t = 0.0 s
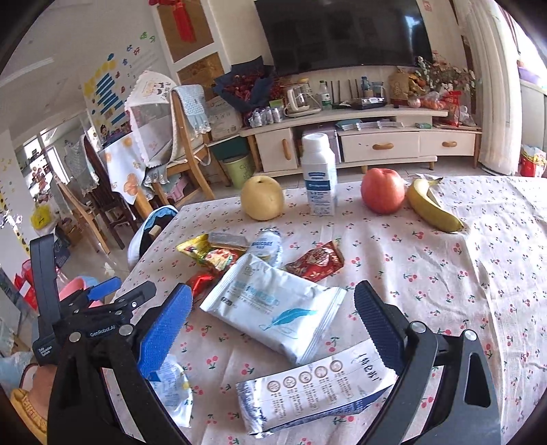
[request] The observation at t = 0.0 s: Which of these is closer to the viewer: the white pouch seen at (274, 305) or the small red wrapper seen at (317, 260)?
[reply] the white pouch
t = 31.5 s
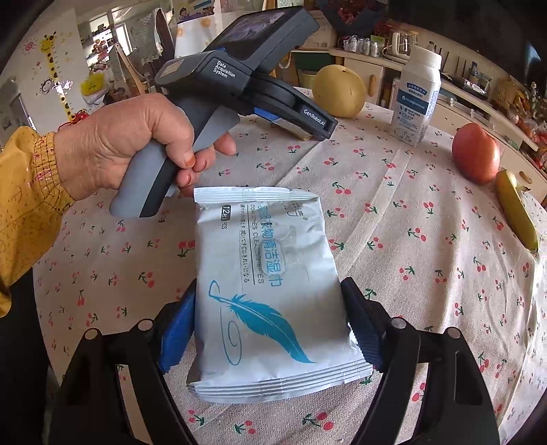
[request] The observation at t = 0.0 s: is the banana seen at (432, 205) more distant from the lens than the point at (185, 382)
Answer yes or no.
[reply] yes
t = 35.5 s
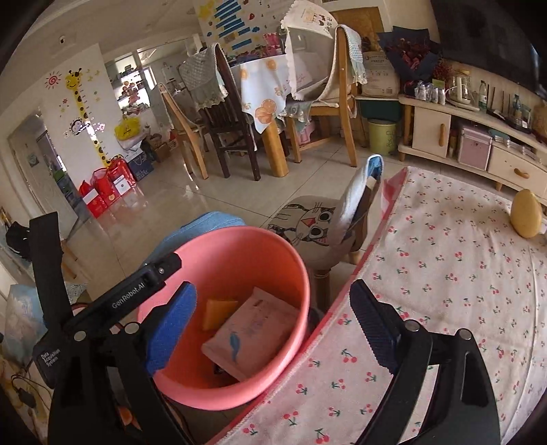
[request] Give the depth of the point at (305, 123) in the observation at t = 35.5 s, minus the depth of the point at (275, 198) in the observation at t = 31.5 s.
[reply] 135.1 centimetres
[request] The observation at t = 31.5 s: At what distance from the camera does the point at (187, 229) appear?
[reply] 16.6 centimetres
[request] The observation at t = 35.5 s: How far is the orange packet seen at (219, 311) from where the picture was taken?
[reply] 30.7 centimetres
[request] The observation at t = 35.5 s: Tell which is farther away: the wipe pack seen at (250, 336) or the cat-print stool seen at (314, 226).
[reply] the cat-print stool
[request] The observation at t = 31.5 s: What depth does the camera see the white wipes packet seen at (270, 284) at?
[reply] 10.7 centimetres
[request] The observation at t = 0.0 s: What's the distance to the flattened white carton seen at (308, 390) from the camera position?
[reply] 13.8 centimetres
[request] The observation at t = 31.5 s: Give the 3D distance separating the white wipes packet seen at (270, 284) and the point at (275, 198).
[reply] 6.6 centimetres
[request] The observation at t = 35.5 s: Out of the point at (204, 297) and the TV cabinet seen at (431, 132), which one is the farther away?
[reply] the TV cabinet seen at (431, 132)
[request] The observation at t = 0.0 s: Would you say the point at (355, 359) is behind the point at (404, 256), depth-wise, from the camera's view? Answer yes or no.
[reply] no
